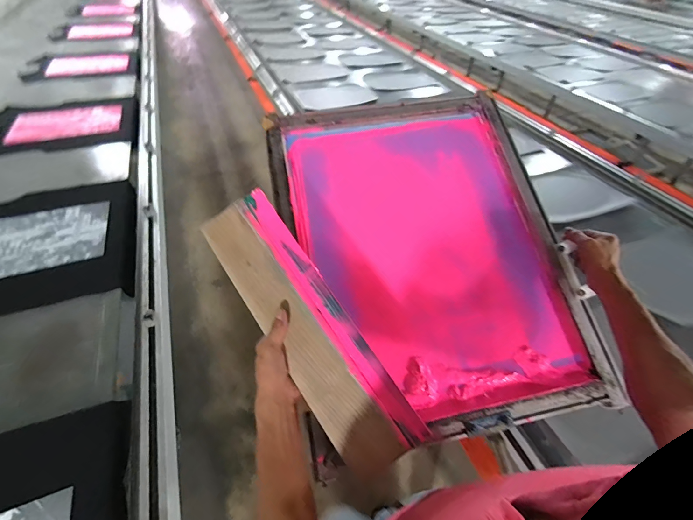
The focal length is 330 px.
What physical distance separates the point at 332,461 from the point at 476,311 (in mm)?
369

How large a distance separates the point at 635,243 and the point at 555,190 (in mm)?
343

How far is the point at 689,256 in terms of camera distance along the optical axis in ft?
3.488

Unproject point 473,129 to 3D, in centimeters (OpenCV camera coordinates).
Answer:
(29.8, -30.5, 78.4)

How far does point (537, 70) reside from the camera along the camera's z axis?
2268mm

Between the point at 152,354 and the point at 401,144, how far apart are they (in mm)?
775

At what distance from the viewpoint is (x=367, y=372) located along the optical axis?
1.566 ft

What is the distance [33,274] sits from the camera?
1.000 metres

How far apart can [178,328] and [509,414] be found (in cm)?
148.2

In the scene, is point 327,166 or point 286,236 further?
point 327,166

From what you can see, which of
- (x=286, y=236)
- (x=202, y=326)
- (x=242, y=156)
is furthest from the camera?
(x=242, y=156)

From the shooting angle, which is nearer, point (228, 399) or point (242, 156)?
point (228, 399)

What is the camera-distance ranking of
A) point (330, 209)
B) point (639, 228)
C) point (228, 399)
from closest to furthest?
1. point (330, 209)
2. point (639, 228)
3. point (228, 399)

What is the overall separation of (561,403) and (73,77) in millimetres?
2805

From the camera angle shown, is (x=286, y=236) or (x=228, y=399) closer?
(x=286, y=236)

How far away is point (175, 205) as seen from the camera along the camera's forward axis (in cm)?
225.9

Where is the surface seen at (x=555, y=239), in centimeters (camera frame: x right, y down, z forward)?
(41.3, -4.0, 66.1)

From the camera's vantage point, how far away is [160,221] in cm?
118.6

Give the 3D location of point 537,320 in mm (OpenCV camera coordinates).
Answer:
(357, 113, 626)

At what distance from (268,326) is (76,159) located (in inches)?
57.85

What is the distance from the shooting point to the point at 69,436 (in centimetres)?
65.8

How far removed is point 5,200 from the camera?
1.207 m

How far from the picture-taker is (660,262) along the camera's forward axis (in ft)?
3.584
